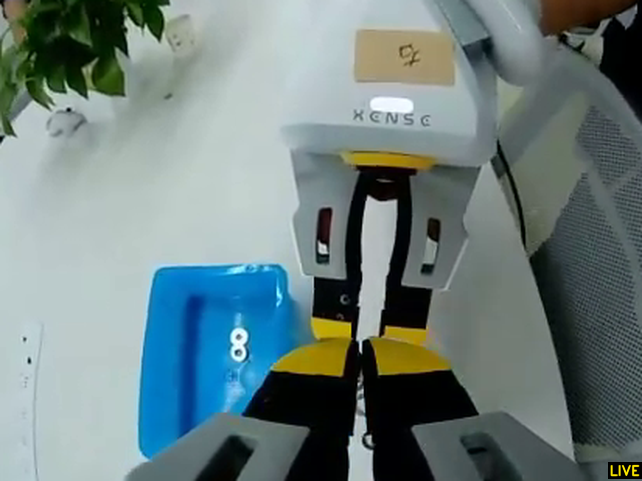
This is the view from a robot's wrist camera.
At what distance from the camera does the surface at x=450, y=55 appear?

It's about 0.068 m away.

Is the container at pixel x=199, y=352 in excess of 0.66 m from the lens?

No

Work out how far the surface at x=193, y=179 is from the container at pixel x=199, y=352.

Straight line: 0.214 m.

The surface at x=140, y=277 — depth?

The depth is 0.326 m.

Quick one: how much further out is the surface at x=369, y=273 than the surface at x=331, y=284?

Estimated 0.139 m.

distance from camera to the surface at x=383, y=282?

Close to 0.293 m.

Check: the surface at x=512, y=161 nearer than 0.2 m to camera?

No

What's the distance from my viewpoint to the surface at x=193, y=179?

I'd estimate 0.388 m.

